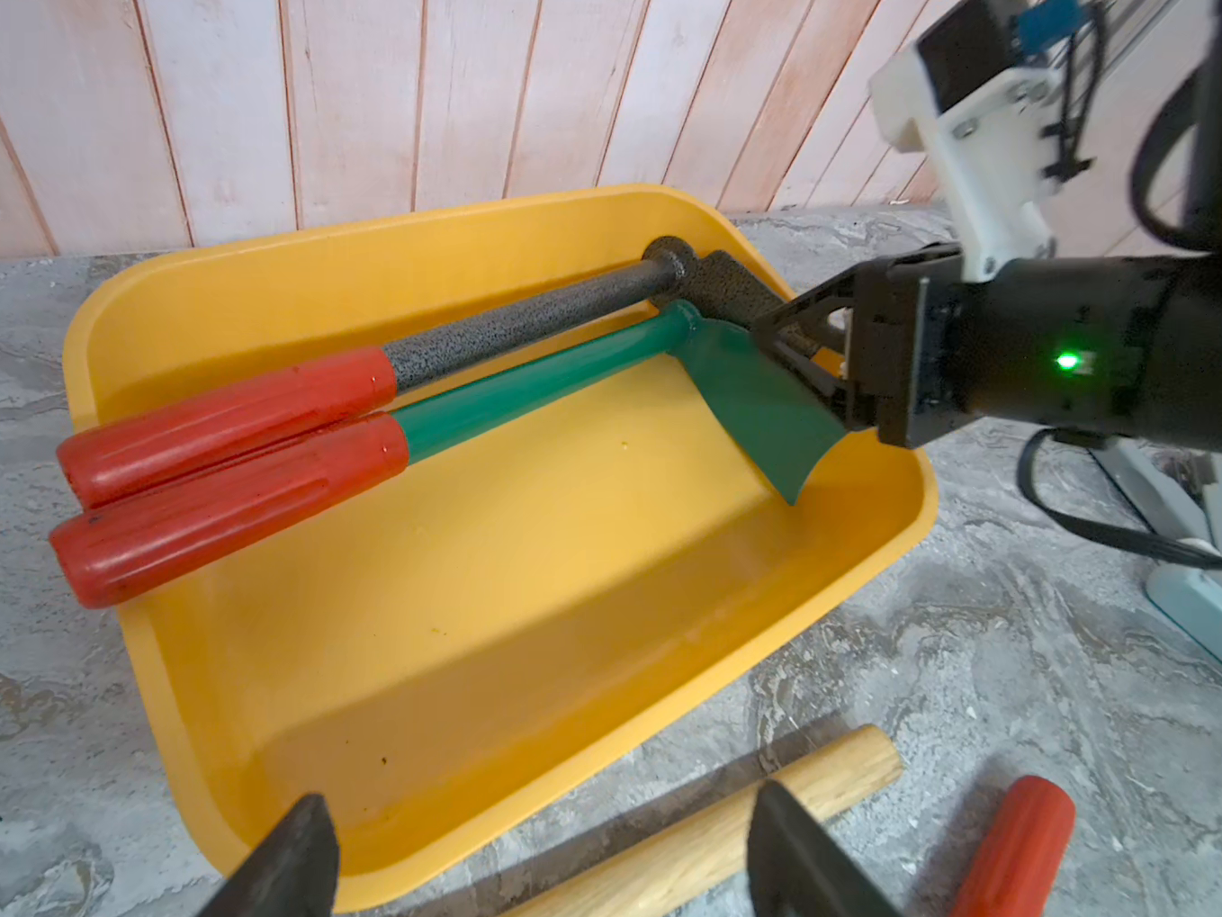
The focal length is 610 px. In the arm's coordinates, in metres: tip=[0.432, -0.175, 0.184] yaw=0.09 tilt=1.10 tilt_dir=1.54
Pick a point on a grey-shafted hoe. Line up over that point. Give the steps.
Grey-shafted hoe: pixel (535, 312)
Going straight down, the gripper lands at: (460, 863)
Error right in the image ≈ 0.021 m
Error up in the image ≈ 0.221 m
Image right, in the arm's axes = (cos(yaw), sin(yaw)) = (cos(0.09), sin(0.09)) = (0.996, 0.090)
Image up, in the arm's axes = (-sin(yaw), cos(yaw)) = (-0.090, 0.996)
Move = error right × image right + error up × image up = 0.021 × (0.996, 0.090) + 0.221 × (-0.090, 0.996) = (0.001, 0.222) m
Target = tip + move = (0.432, -0.175) + (0.001, 0.222) = (0.433, 0.047) m
Length of the move = √(0.001² + 0.222²) = 0.222 m
Lined up before the move (within 0.02 m)? 0.222 ≥ 0.02, so no
